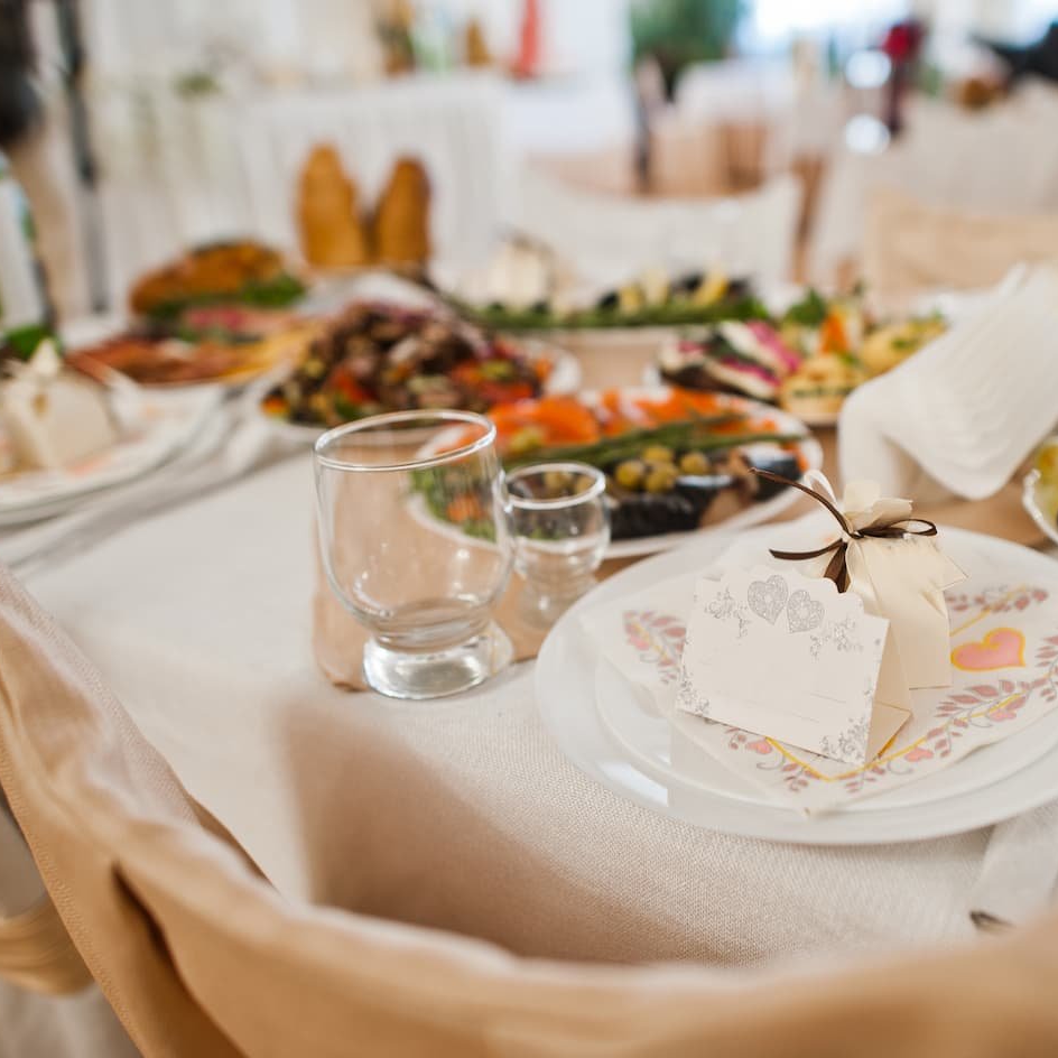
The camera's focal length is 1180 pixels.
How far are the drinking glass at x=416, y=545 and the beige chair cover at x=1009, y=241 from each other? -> Approx. 0.922 metres
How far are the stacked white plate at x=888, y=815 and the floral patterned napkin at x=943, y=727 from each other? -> Approx. 0.049 metres
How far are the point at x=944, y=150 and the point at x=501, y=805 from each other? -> Approx. 1.537 metres
